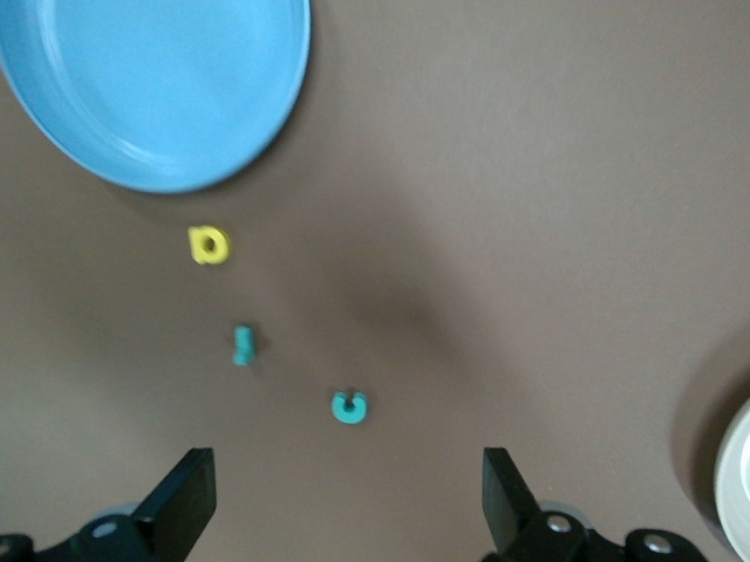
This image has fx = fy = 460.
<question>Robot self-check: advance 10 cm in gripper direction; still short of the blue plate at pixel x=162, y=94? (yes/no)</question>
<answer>yes</answer>
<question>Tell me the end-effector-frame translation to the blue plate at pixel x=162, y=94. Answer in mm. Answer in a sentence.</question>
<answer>The TCP reaches the blue plate at pixel x=162, y=94 after a tool-frame translation of 131 mm to the left, 176 mm up and 146 mm forward.</answer>
